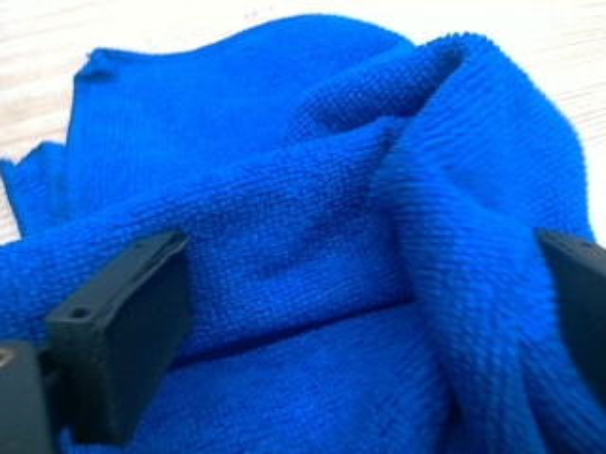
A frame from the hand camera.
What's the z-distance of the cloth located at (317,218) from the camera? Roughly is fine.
I'd say 10 centimeters.

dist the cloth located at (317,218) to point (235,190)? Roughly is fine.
Approximately 2 centimeters.

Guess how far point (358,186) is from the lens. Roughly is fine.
Approximately 10 centimeters.

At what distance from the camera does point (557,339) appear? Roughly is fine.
Maybe 7 centimeters.

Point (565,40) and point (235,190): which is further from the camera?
Point (565,40) is deeper.

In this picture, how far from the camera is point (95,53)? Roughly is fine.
I'd say 16 centimeters.

